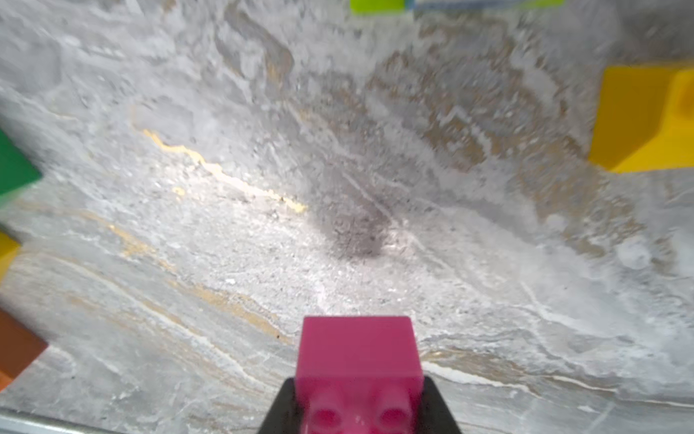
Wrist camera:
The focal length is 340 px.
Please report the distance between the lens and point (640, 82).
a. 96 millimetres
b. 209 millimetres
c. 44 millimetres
a

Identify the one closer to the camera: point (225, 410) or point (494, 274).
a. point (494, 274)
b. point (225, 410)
a

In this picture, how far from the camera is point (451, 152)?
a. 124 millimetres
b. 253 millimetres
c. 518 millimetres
a

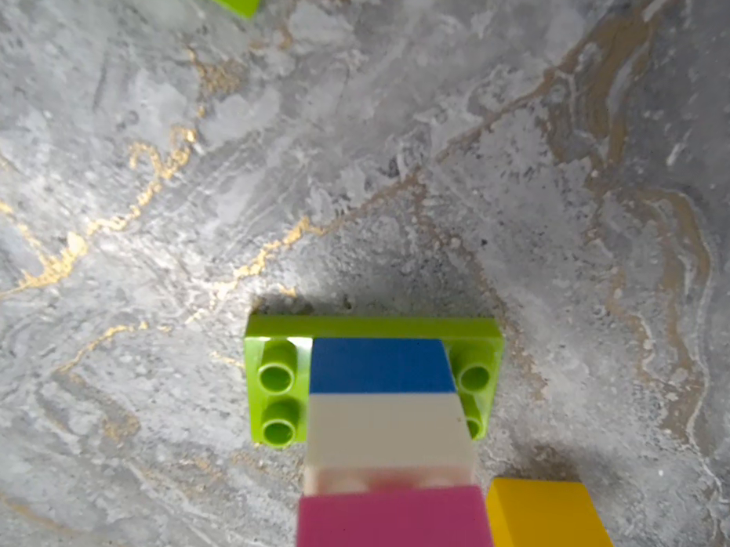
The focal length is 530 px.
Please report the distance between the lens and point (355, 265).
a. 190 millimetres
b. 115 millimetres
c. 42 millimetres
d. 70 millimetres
b

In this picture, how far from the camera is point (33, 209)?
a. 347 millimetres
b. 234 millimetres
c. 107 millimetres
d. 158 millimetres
c

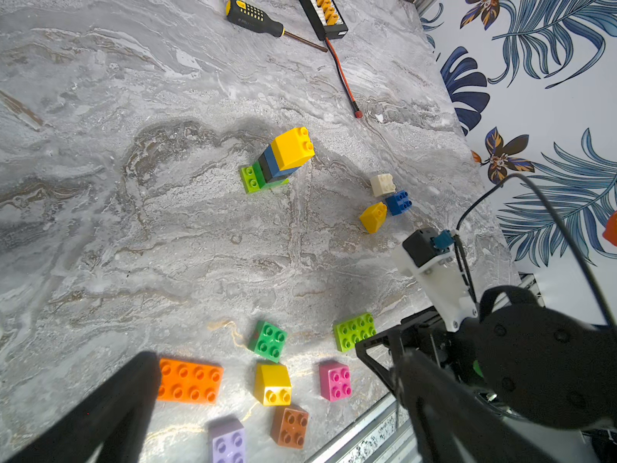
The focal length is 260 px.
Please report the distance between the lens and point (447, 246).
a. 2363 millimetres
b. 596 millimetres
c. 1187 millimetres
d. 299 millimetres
d

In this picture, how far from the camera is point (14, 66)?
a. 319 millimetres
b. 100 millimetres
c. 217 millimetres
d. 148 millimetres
c

